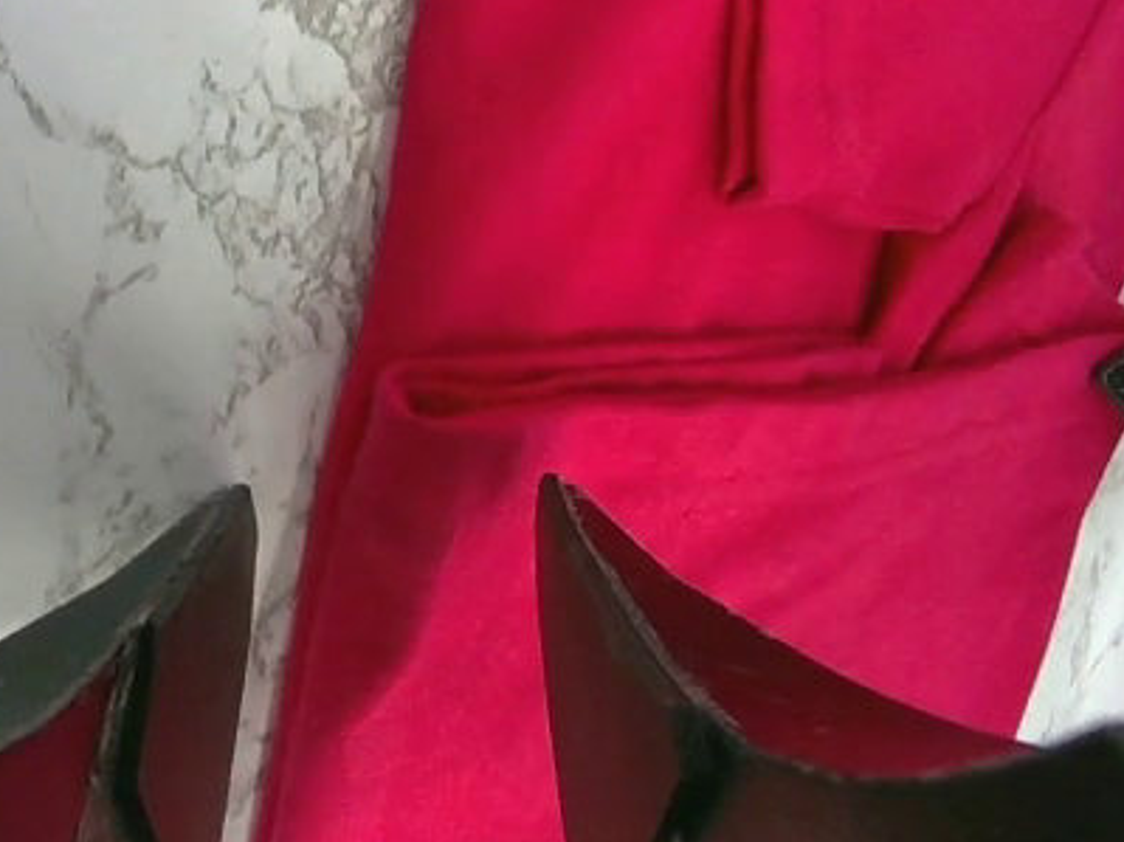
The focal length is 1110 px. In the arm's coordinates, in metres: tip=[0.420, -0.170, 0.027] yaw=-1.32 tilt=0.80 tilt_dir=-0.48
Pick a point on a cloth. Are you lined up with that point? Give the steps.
Cloth: pixel (826, 4)
Going straight down, the gripper lands at: (364, 498)
Error right in the image ≈ 0.083 m
Error up in the image ≈ 0.065 m
Image right, in the arm's axes = (cos(yaw), sin(yaw)) = (cos(-1.32), sin(-1.32)) = (0.248, -0.969)
Image up, in the arm's axes = (-sin(yaw), cos(yaw)) = (0.969, 0.248)
Move = error right × image right + error up × image up = 0.083 × (0.248, -0.969) + 0.065 × (0.969, 0.248) = (0.084, -0.064) m
New position = tip + move = (0.420, -0.170) + (0.084, -0.064) = (0.504, -0.234) m
Distance to move = √(0.084² + (-0.064)²) = 0.106 m
Lined up (within 0.02 m)? 0.106 ≥ 0.02, so no
